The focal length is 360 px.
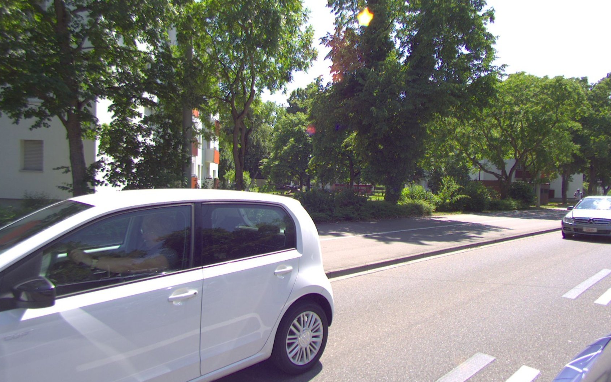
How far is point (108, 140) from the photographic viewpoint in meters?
9.75

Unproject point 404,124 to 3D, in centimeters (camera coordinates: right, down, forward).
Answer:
(454, -296, 1675)

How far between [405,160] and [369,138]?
2.09m

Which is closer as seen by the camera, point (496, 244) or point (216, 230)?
point (216, 230)

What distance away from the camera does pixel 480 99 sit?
16.4m

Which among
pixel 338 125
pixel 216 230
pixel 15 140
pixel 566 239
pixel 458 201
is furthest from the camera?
pixel 458 201

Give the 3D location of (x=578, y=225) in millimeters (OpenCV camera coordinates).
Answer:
(8853, 1073, 12041)

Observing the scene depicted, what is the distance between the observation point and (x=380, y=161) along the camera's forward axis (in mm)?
17179

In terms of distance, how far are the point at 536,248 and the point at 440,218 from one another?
6594mm

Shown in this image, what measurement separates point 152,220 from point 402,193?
52.2ft

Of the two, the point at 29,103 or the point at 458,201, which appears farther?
the point at 458,201

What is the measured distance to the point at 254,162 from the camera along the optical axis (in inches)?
2660

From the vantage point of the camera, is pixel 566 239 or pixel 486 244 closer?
pixel 486 244

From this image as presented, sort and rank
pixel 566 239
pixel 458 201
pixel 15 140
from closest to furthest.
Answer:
pixel 566 239
pixel 15 140
pixel 458 201

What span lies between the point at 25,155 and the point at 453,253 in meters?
15.8

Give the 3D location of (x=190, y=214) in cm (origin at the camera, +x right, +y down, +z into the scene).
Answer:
(-77, 15, 236)

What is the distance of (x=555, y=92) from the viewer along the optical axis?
2302 centimetres

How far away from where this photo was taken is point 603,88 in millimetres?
35548

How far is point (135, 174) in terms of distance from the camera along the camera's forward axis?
33.8ft

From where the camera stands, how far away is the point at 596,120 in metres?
34.5

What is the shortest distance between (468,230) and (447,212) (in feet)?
24.2

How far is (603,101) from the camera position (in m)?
35.5

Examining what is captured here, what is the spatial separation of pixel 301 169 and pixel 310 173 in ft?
7.44
